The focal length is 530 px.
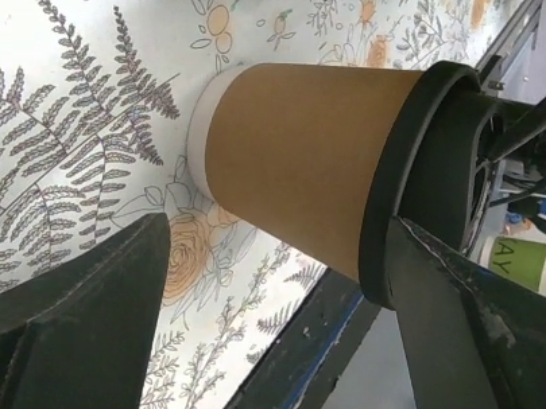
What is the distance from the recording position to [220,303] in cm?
26.4

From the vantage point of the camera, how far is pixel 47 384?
7.9cm

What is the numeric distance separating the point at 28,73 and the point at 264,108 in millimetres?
78

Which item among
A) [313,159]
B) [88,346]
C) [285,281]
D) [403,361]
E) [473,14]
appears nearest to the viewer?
[88,346]

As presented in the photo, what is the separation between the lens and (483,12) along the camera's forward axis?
0.504m

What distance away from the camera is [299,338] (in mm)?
364

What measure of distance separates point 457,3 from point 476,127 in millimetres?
331

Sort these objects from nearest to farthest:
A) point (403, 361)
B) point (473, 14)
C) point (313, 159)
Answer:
point (313, 159) → point (473, 14) → point (403, 361)

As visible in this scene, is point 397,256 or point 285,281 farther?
point 285,281

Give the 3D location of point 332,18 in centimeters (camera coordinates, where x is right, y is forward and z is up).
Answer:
(3.1, 27.2, 9.8)

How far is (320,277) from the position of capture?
1.164ft

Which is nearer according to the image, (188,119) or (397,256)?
(397,256)

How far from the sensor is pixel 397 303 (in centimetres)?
14.0

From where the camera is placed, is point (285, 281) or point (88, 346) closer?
point (88, 346)

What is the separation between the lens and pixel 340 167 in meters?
0.163

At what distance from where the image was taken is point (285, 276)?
1.028 feet

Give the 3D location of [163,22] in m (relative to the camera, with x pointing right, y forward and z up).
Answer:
(-0.038, 0.180, 0.064)

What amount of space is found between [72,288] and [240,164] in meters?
0.106

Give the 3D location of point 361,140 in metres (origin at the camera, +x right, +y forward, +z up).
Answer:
(0.027, 0.160, 0.020)

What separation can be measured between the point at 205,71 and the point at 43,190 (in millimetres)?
78

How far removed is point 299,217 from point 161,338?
95 millimetres

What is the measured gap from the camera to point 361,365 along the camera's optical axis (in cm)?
49.3

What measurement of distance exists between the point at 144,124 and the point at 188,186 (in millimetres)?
38
